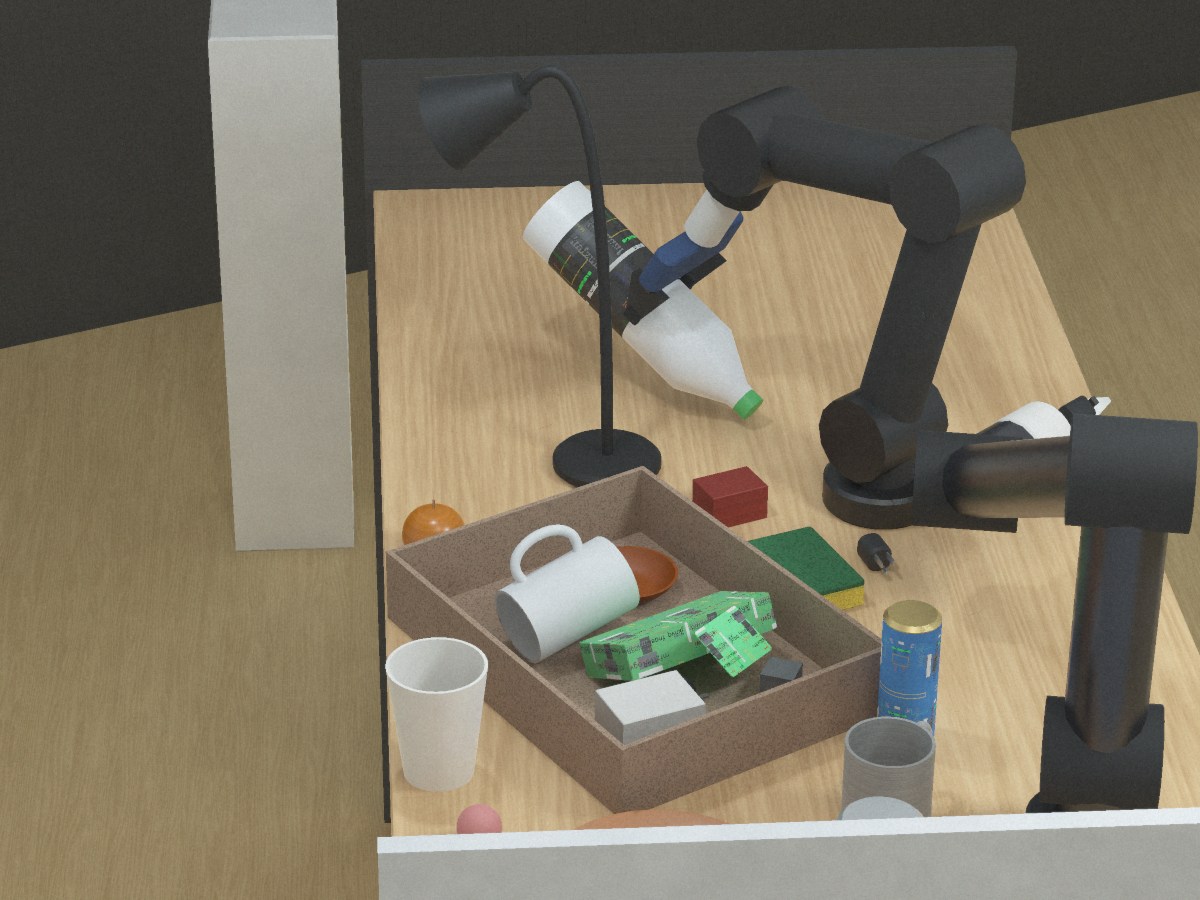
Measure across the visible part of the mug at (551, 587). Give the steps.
Real size ~ 13.3 cm
Edges: (499, 617), (618, 550)
Size in the image = sqrt((618 - 499)**2 + (617 - 550)**2) = 137 px
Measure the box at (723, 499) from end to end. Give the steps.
Real size ~ 7.1 cm
Edges: (699, 506), (767, 489)
Size in the image = sqrt((767 - 699)**2 + (506 - 489)**2) = 70 px
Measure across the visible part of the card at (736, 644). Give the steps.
Real size ~ 5.3 cm
Edges: (714, 619), (752, 662)
Size in the image = sqrt((752 - 714)**2 + (662 - 619)**2) = 57 px
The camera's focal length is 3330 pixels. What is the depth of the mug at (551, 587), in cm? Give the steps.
Depth = focal length * real size / size in the image = 3330 * 13.3 / 137 = 323.3 cm
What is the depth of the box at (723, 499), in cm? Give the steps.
Depth = focal length * real size / size in the image = 3330 * 7.1 / 70 = 337.8 cm
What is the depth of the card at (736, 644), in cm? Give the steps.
Depth = focal length * real size / size in the image = 3330 * 5.3 / 57 = 309.6 cm
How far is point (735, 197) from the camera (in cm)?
336.3
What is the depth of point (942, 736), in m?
3.05
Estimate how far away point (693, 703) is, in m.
2.98
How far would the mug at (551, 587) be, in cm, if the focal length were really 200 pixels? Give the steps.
Depth = focal length * real size / size in the image = 200 * 13.3 / 137 = 19.4 cm
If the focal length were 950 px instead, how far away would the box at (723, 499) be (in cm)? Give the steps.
Depth = focal length * real size / size in the image = 950 * 7.1 / 70 = 96.4 cm
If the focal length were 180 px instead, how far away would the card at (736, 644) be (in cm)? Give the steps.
Depth = focal length * real size / size in the image = 180 * 5.3 / 57 = 16.7 cm
